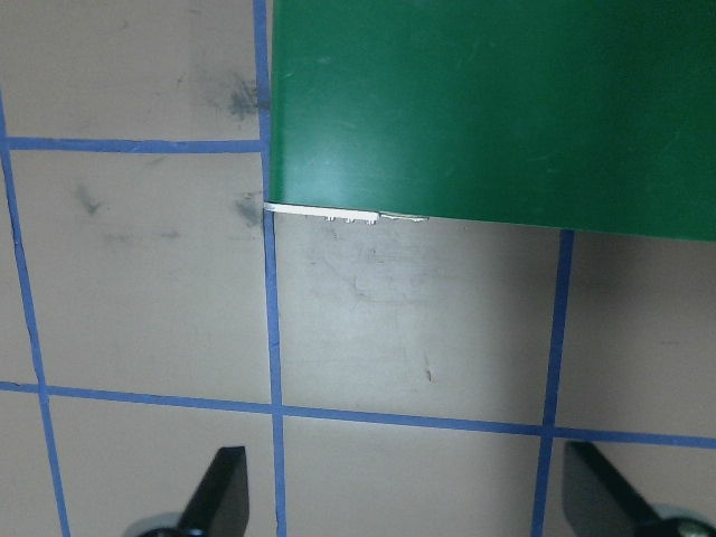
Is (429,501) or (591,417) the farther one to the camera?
(429,501)

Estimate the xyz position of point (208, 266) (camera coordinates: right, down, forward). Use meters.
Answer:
(-0.136, -0.001, 0.455)

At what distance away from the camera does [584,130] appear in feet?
1.061

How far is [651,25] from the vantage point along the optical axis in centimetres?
30.8

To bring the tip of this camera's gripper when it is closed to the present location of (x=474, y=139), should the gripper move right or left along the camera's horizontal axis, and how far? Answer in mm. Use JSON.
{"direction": "right", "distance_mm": 60}

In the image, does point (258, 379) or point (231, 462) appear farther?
point (258, 379)

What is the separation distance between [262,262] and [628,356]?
31.4 centimetres

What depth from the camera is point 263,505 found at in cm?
50.6

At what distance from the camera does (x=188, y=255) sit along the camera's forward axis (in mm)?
455

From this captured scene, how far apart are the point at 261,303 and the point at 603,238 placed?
28.7 centimetres

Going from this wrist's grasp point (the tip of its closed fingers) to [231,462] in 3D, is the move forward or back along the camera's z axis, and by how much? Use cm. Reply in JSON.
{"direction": "back", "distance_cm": 2.7}

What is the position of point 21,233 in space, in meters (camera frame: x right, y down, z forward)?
(-0.314, -0.032, 0.474)

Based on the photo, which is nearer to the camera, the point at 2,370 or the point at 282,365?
the point at 282,365

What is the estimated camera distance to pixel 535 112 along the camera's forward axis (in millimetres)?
325

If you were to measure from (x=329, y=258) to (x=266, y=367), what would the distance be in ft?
0.390

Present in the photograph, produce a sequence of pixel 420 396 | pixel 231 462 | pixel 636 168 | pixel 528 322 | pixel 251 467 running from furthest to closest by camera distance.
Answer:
pixel 251 467
pixel 420 396
pixel 528 322
pixel 636 168
pixel 231 462

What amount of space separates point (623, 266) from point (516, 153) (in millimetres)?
149

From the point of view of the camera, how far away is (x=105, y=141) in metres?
0.441

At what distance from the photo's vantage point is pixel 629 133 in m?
0.321

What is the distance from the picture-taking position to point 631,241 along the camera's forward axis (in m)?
0.400

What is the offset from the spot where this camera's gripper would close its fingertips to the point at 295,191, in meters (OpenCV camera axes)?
(-0.058, -0.110, 0.194)

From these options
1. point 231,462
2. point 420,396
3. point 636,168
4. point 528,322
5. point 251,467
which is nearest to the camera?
point 231,462

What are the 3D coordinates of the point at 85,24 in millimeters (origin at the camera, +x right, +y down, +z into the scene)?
(-226, -199, 420)

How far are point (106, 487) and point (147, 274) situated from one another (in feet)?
0.779

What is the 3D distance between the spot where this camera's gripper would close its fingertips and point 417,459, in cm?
33.3

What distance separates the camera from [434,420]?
459 millimetres

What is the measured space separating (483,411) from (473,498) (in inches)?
3.48
